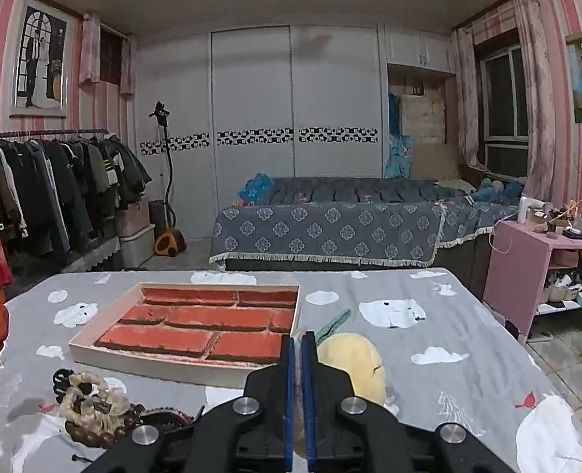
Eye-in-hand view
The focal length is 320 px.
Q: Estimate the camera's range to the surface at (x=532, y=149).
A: 1881 mm
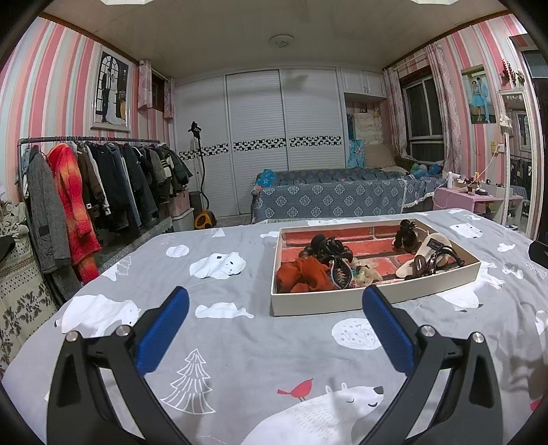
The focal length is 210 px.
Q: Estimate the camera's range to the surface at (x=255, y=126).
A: 3229 mm
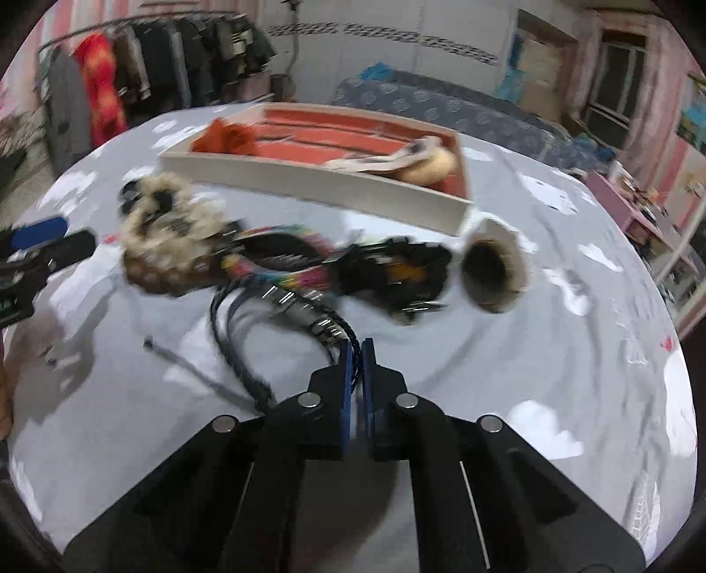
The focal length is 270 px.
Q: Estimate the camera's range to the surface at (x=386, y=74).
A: 2178 mm
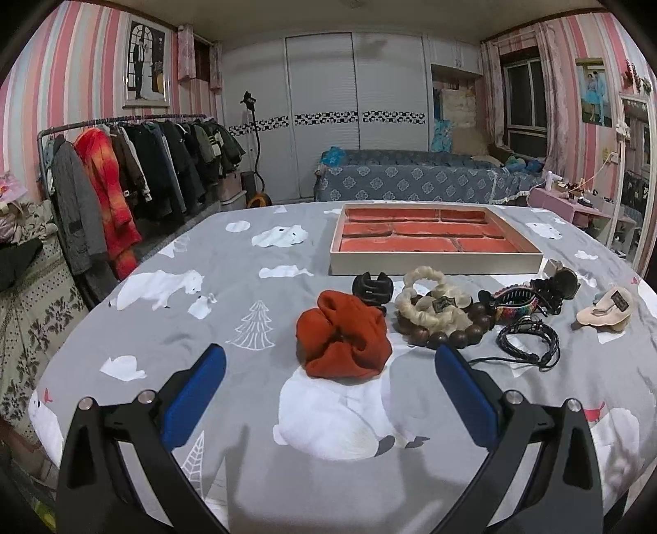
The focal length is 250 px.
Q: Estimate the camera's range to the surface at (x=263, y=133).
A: 3133 mm
